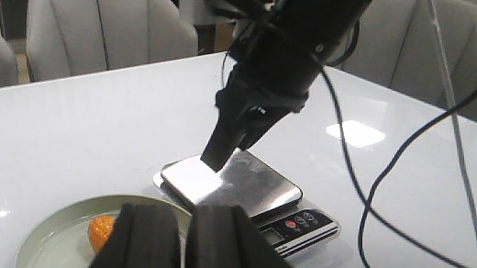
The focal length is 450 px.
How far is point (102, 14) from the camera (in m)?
1.29
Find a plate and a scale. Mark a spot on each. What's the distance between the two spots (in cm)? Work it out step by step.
Plate: at (56, 253), depth ≈ 47.0 cm
Scale: at (290, 223), depth ≈ 51.3 cm
Difference across the image ≈ 25.5 cm
Depth difference = 51.3 - 47.0 = 4.3 cm
Straight-line distance = √(difference across the image² + depth difference²) = √(25.5² + 4.3²) = 25.9 cm
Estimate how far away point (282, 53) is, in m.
0.34
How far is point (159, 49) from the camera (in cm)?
132.3
